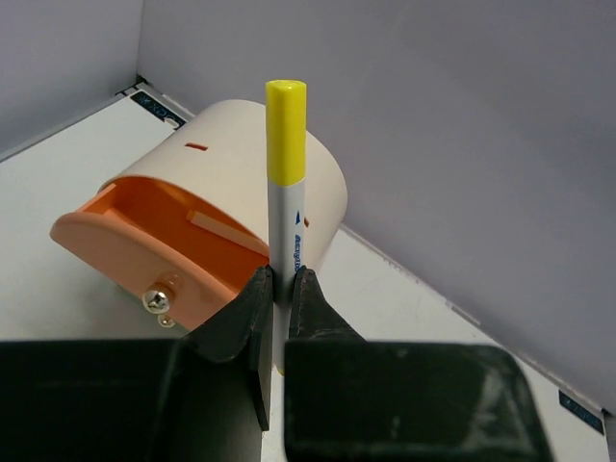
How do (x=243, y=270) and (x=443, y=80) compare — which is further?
(x=443, y=80)

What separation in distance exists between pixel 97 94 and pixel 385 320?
0.637 meters

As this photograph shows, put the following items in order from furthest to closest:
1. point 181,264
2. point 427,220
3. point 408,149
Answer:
point 427,220 → point 408,149 → point 181,264

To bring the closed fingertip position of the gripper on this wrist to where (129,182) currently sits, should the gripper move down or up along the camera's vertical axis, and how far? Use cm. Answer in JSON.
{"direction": "up", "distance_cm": 6.4}

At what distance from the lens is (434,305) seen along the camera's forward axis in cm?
71.0

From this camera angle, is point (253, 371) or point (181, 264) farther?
point (181, 264)

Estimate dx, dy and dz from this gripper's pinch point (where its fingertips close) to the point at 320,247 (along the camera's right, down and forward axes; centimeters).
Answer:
(2.6, -0.4, 23.6)

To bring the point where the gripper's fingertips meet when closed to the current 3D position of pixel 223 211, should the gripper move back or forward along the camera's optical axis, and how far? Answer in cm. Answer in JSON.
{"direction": "forward", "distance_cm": 15.0}

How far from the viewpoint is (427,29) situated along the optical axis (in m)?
0.478

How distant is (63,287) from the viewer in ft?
1.495

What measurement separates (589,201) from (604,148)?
0.267ft

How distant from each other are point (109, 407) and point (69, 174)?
2.008 feet

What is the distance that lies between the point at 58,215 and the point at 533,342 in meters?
0.848

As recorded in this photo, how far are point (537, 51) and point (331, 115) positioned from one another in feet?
0.942

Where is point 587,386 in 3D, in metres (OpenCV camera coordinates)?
(0.572, 0.302, 0.746)

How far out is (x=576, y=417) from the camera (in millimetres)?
710

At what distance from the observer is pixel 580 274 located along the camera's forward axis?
0.601m

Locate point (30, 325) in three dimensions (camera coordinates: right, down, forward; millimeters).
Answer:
(-304, 102, 420)

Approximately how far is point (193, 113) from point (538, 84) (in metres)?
0.573

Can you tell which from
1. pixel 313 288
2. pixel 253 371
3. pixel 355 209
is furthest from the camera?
pixel 355 209

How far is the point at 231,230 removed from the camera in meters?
0.372

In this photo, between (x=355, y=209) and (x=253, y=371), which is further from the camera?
(x=355, y=209)

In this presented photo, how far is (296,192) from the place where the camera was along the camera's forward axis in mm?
120

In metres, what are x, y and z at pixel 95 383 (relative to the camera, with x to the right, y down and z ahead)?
(-0.017, 0.013, 0.032)

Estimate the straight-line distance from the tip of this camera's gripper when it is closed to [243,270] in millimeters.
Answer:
219

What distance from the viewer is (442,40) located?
47.9cm

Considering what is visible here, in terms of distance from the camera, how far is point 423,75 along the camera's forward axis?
0.515m
